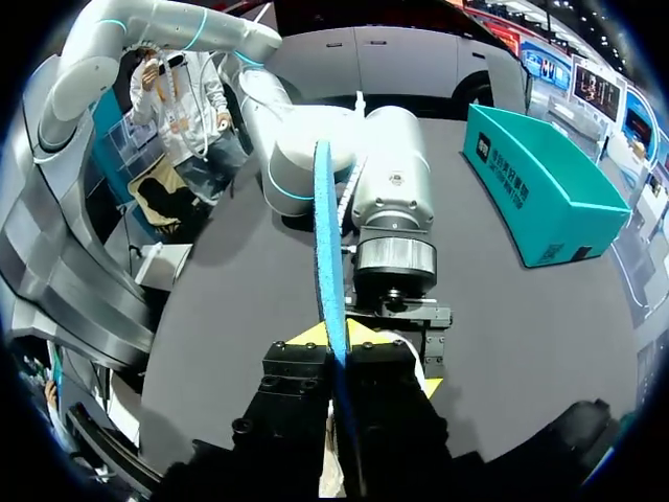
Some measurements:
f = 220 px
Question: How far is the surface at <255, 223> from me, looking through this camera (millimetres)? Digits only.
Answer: 408

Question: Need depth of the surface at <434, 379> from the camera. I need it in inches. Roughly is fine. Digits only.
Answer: 7

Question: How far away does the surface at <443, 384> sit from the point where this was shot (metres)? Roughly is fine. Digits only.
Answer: 0.19

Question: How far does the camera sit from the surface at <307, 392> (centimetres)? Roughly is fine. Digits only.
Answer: 7

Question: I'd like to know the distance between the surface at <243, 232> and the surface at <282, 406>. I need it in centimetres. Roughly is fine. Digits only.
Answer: 38

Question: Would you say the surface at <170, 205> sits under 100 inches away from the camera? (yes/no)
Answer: yes

